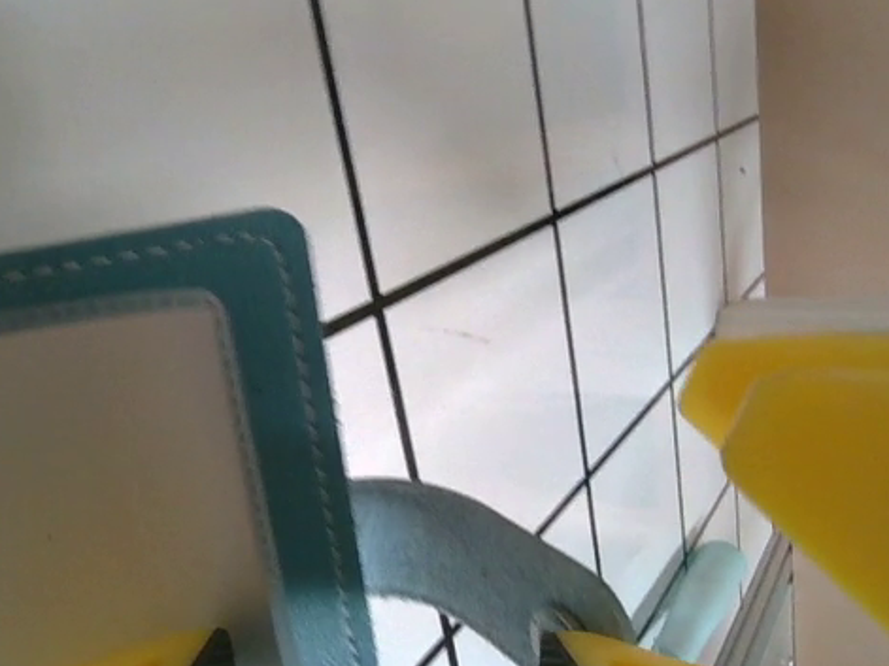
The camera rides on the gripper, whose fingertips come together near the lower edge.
Where is the card holder @ (304, 502) left-right relative to the gripper fingers, and how far? A rough figure will do.
-> left by 1 centimetre
If I'm looking through this camera, how far away is the card holder @ (304, 502)?
a: 8 centimetres
b: 5 centimetres
c: 14 centimetres
-> a
